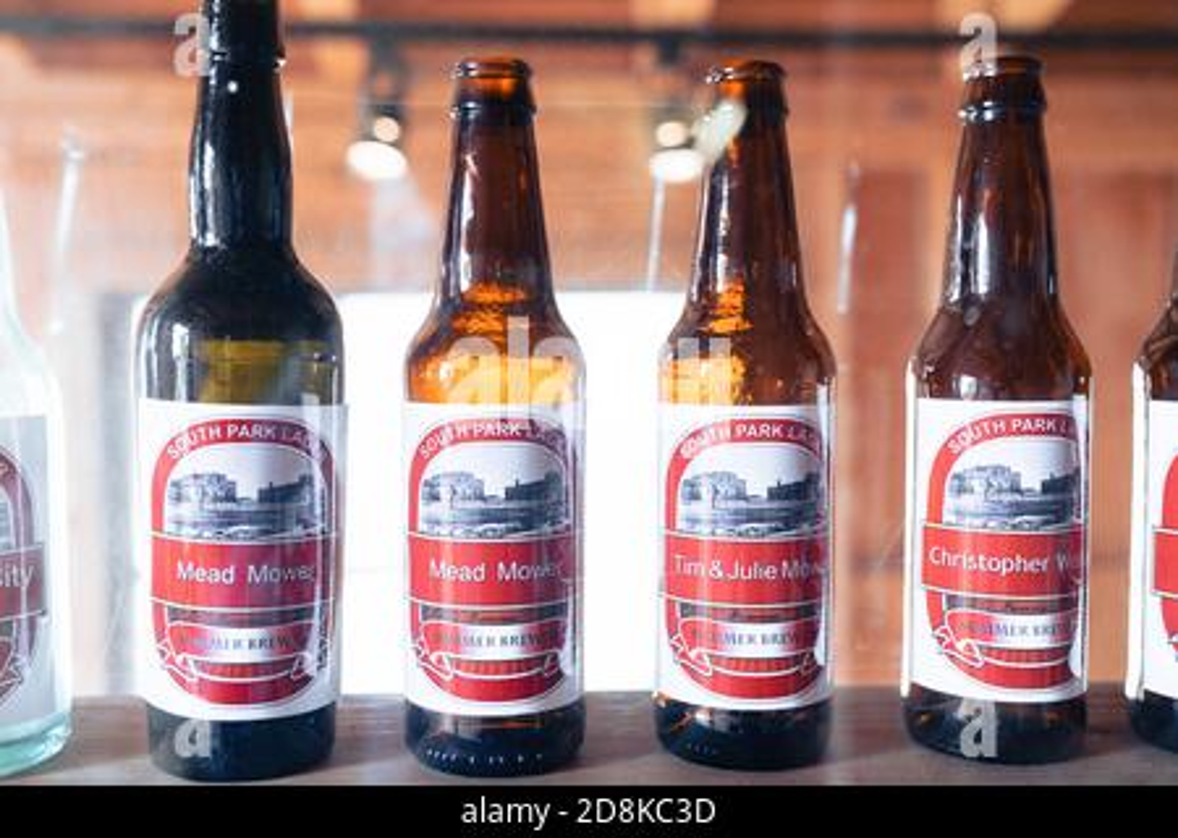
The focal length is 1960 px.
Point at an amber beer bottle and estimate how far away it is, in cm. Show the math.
Location: (496, 462)
Opposite edges: (496, 58), (496, 771)
Span in the image = 771 - 58 = 713 px
Physical span ≈ 23.1 cm
Distance = focal length * physical span / span in the image = 1960 * 23.1 / 713 = 63.5 cm
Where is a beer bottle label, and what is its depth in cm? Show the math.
Location: (242, 556)
Opposite edges: (239, 404), (244, 718)
Span in the image = sqrt((244 - 239)^2 + (718 - 404)^2) = 314 px
Physical span ≈ 10.0 cm
Distance = focal length * physical span / span in the image = 1960 * 10.0 / 314 = 62.4 cm
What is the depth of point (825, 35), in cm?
73.8
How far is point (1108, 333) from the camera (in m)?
0.818
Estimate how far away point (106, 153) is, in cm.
77.0
